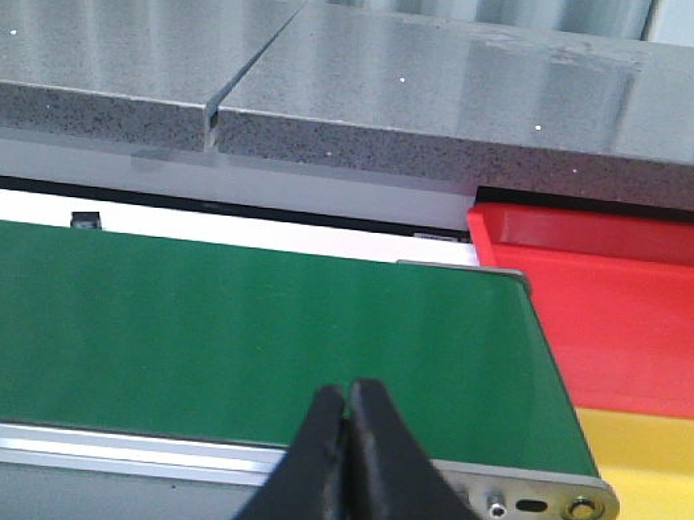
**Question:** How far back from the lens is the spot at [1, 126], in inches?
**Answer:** Approximately 20.4 inches.

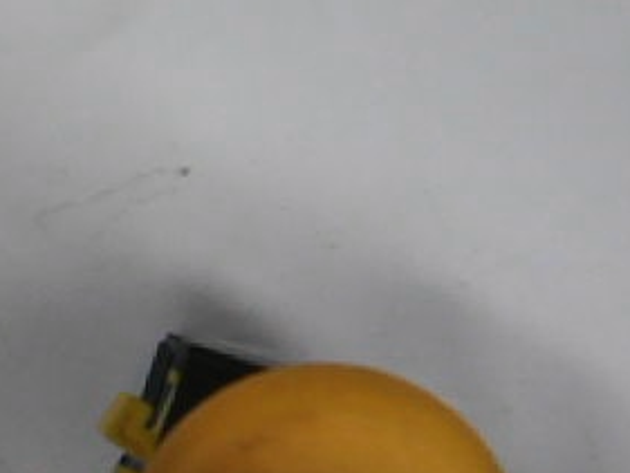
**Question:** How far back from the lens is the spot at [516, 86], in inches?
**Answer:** Approximately 7.5 inches.

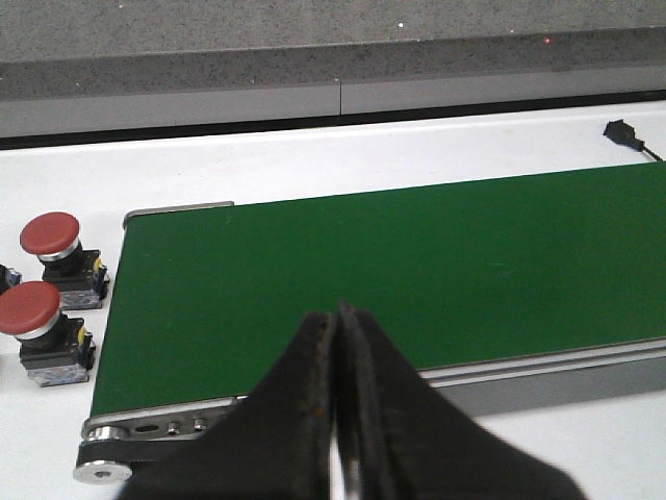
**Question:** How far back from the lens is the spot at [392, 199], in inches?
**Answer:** Approximately 15.0 inches.

